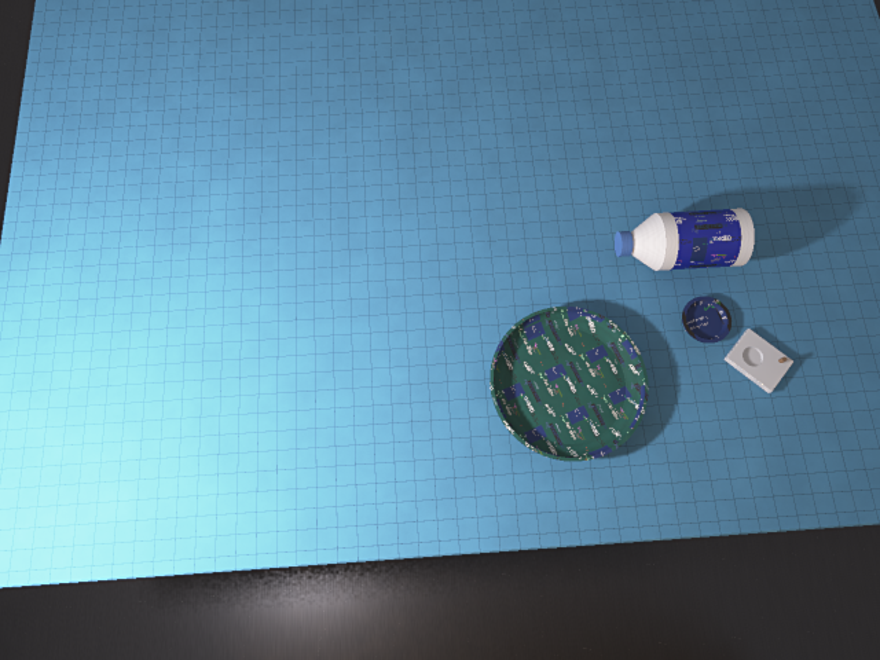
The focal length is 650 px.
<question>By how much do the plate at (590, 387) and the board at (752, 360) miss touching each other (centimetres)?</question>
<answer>roughly 10 centimeters</answer>
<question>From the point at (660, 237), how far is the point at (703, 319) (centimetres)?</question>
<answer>roughly 12 centimeters</answer>
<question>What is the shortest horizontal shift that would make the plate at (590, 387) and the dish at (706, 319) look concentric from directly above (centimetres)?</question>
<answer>roughly 19 centimeters</answer>
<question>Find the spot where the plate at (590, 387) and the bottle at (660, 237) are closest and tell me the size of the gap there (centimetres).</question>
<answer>roughly 7 centimeters</answer>
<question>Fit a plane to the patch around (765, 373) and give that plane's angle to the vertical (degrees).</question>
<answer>roughly 89°</answer>
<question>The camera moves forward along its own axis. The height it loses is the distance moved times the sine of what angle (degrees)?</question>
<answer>roughly 73°</answer>
